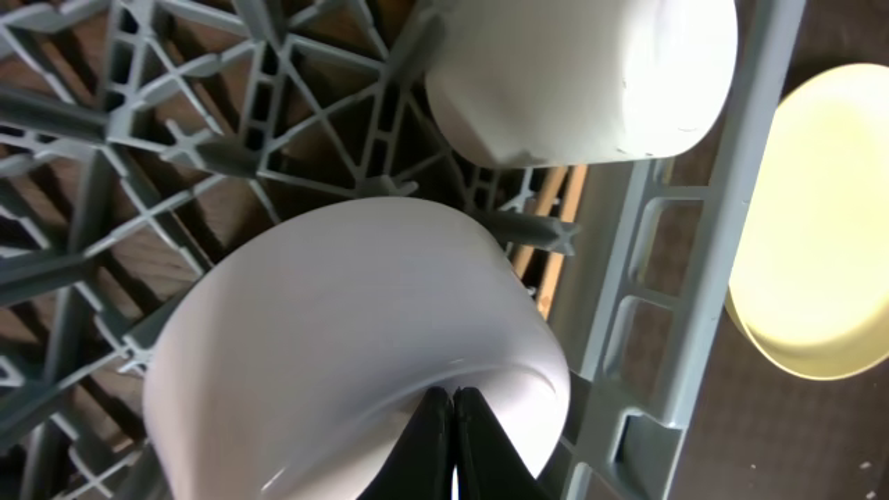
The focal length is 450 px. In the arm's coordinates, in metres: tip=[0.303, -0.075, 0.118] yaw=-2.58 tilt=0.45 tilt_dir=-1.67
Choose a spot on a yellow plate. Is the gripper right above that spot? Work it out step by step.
Yellow plate: pixel (807, 304)
Where the gripper would land: (370, 293)
Error right in the image ~ 0.281 m
Error up in the image ~ -0.021 m
Image right, in the arm's axes = (cos(yaw), sin(yaw)) = (cos(-2.58), sin(-2.58)) = (-0.846, -0.533)
Image up, in the arm's axes = (-sin(yaw), cos(yaw)) = (0.533, -0.846)
Move = error right * image right + error up * image up = 0.281 * (-0.846, -0.533) + (-0.021) * (0.533, -0.846) = (-0.249, -0.132) m
Target = tip + move = (0.303, -0.075) + (-0.249, -0.132) = (0.054, -0.207) m
Length of the move = sqrt((-0.249)**2 + (-0.132)**2) = 0.282 m
Lined up (within 0.02 m)? 0.282 >= 0.02, so no
